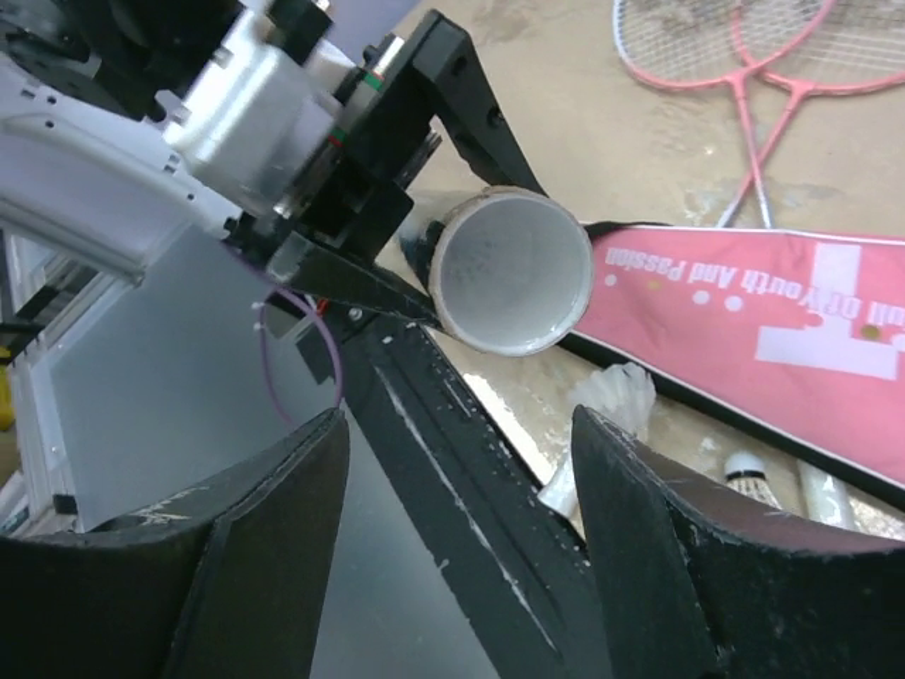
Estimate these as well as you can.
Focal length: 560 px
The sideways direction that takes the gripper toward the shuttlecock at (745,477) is right.
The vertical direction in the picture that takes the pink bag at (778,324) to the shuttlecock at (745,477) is down.
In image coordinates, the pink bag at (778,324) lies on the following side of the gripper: right.
